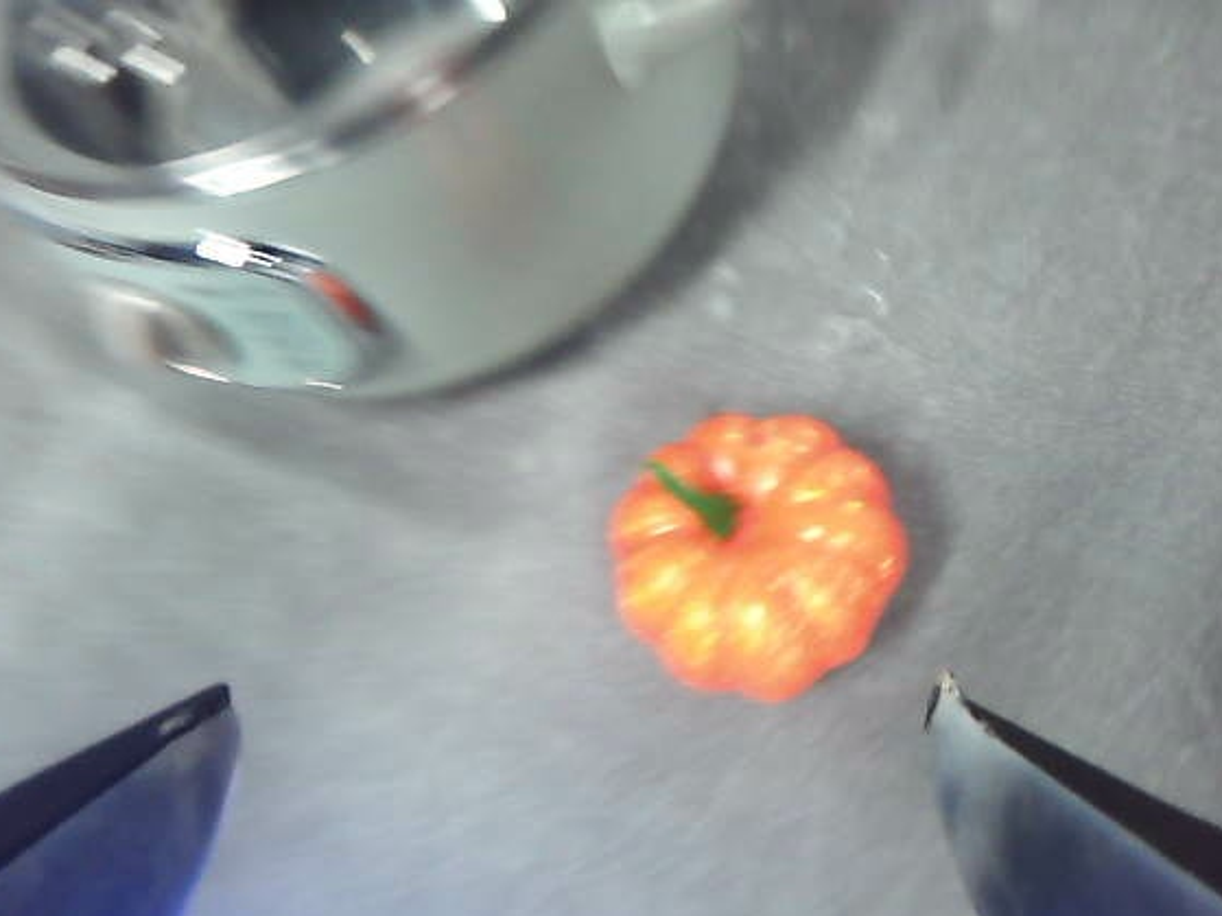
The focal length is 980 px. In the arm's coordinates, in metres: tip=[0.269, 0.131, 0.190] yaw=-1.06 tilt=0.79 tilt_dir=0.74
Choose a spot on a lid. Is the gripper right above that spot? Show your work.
Lid: at (90, 97)
Where the gripper would land: (708, 834)
Gap right in the image ≈ -0.194 m
Gap up in the image ≈ 0.233 m
Image right, in the arm's axes = (cos(yaw), sin(yaw)) = (cos(-1.06), sin(-1.06)) = (0.489, -0.872)
Image up, in the arm's axes = (-sin(yaw), cos(yaw)) = (0.872, 0.489)
Move = gap right × image right + gap up × image up = -0.194 × (0.489, -0.872) + 0.233 × (0.872, 0.489) = (0.108, 0.283) m
Goal = tip + move = (0.269, 0.131) + (0.108, 0.283) = (0.377, 0.414) m
Length of the move = √(0.108² + 0.283²) = 0.303 m
Lined up (within 0.02 m)? 0.303 ≥ 0.02, so no
